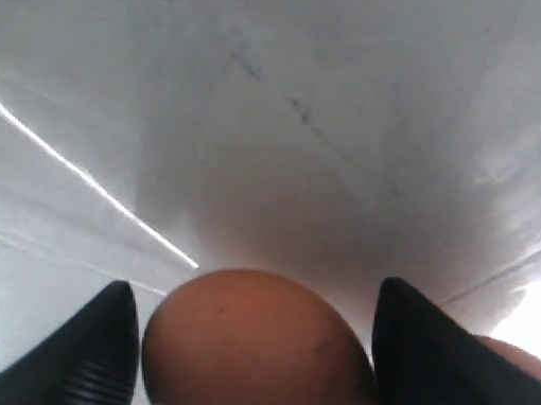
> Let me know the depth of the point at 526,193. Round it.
11 cm
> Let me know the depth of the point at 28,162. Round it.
11 cm
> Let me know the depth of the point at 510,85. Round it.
9 cm
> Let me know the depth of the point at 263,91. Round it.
10 cm
